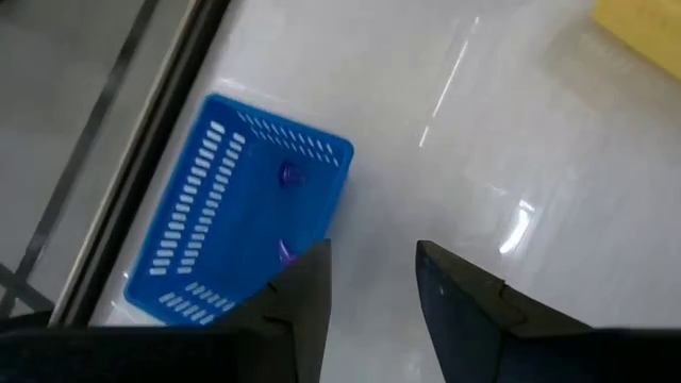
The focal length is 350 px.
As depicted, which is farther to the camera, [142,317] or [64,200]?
[64,200]

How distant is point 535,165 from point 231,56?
0.258m

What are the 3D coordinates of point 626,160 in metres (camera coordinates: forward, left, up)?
(0.223, -0.185, 0.023)

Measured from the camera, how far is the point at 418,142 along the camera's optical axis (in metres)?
0.255

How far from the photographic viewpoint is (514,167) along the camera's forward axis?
23.8 cm

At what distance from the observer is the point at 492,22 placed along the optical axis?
252 mm

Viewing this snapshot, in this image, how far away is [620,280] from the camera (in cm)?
21.6

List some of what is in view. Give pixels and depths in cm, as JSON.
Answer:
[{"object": "blue basket", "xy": [239, 225], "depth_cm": 27.5}]

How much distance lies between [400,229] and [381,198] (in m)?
0.027

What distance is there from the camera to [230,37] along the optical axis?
0.301 metres

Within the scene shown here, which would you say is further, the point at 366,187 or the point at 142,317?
the point at 142,317

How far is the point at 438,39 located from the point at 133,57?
5.043 feet

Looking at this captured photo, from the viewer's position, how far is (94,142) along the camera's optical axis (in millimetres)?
1396

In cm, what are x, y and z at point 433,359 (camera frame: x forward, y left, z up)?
(23.6, -6.2, -11.3)

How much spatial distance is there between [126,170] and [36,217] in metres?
1.580

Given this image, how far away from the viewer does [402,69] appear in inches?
10.36

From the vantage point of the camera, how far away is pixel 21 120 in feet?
4.921
